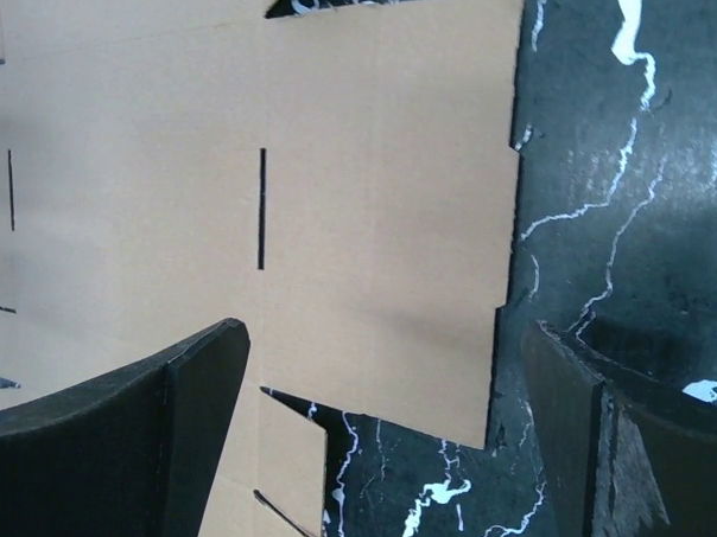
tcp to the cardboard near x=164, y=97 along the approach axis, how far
17.7 centimeters

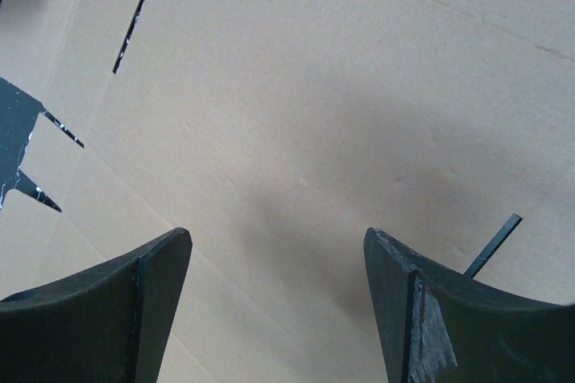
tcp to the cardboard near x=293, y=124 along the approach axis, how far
7.0 centimeters

